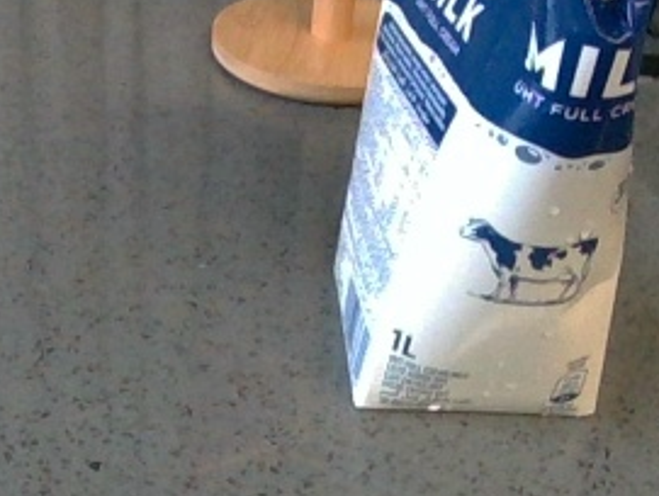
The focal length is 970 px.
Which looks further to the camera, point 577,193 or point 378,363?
point 378,363

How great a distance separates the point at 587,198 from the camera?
24.8cm

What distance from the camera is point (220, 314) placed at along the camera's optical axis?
343mm

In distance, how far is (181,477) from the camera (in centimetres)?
28.3

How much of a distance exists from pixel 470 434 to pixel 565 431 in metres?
0.030

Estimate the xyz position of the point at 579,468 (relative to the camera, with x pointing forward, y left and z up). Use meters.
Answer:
(0.307, -0.071, -0.063)

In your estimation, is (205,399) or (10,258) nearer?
(205,399)

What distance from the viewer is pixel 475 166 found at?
25.0cm

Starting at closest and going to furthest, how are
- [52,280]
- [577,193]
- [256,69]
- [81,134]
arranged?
[577,193] → [52,280] → [81,134] → [256,69]

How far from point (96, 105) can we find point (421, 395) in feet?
0.768

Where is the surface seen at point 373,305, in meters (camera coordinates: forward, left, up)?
(0.306, -0.012, -0.017)

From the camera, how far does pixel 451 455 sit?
0.994 feet

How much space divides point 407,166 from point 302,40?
0.819 feet

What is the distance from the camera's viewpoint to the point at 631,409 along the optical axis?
1.079ft

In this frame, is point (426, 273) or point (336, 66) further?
point (336, 66)

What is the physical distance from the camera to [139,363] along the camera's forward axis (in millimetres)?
319

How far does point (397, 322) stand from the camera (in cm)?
29.3

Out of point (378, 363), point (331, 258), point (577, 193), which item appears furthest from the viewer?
point (331, 258)

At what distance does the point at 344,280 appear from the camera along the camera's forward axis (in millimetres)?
348

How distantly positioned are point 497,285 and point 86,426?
0.127 meters

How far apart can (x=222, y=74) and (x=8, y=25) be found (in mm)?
136

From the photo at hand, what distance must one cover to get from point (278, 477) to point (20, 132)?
22.6cm

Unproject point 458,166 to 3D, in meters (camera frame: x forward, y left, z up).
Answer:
(0.255, -0.032, 0.021)
